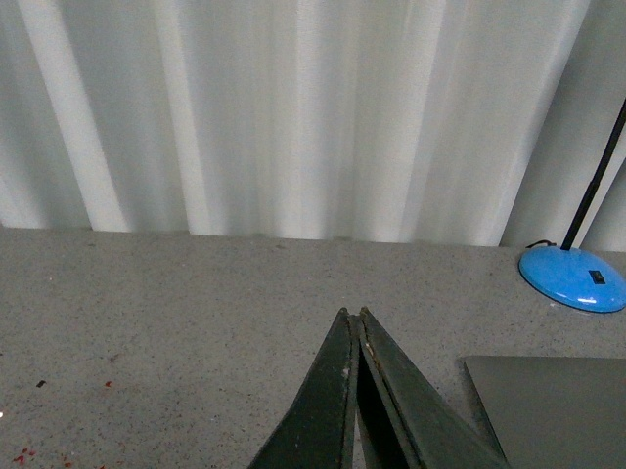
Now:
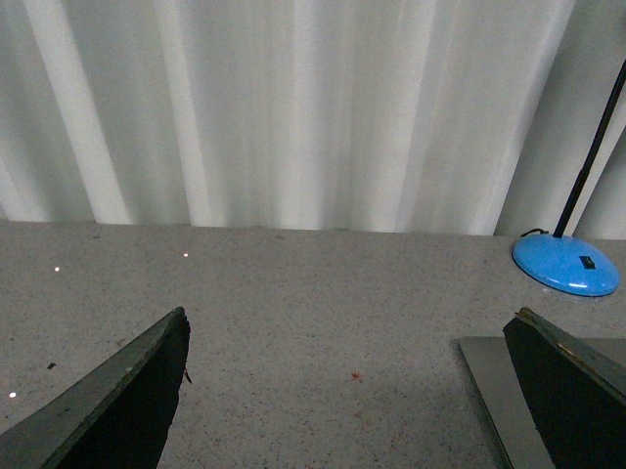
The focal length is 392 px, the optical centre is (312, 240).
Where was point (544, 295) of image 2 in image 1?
[552, 311]
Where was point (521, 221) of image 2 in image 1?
[528, 232]
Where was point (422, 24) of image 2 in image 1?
[429, 31]
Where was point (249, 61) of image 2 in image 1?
[251, 66]
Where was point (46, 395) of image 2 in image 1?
[34, 416]
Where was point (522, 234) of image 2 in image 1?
[528, 246]
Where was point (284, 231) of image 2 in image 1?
[284, 240]
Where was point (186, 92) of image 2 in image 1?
[185, 98]
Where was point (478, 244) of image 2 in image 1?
[484, 256]
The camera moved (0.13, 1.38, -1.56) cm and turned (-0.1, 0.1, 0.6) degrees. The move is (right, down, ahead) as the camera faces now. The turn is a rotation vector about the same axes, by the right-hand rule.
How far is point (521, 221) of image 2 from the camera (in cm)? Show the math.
Same point in image 1: (528, 232)
Lens distortion: small
Corrected for the turn = (528, 232) rotated by (0.1, -0.1, -0.6) degrees = (527, 229)
Parallax in y = 229 - 221 = 8 px, too small to triangulate
Depth ≈ 66.6 cm
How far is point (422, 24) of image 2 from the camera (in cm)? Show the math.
Same point in image 1: (429, 31)
Lens distortion: small
Corrected for the turn = (429, 31) rotated by (0.1, -0.1, -0.6) degrees = (426, 29)
Parallax in y = 29 - 24 = 5 px, too small to triangulate
Depth ≈ 47.1 cm
